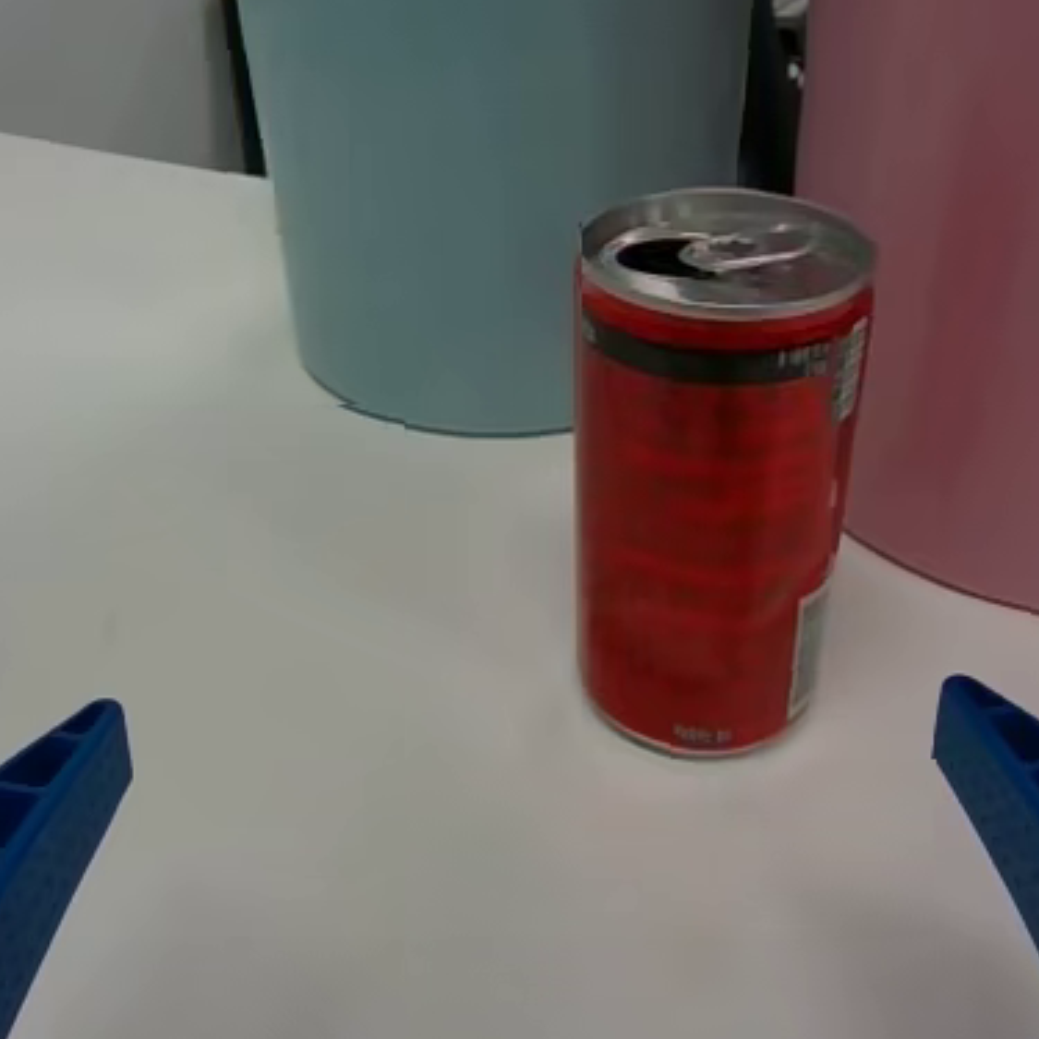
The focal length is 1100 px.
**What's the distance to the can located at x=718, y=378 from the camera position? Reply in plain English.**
The can located at x=718, y=378 sits about 6.8 inches away.

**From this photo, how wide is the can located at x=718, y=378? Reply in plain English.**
Roughly 1.9 inches.

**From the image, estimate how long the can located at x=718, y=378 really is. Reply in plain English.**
Probably 4.3 inches.

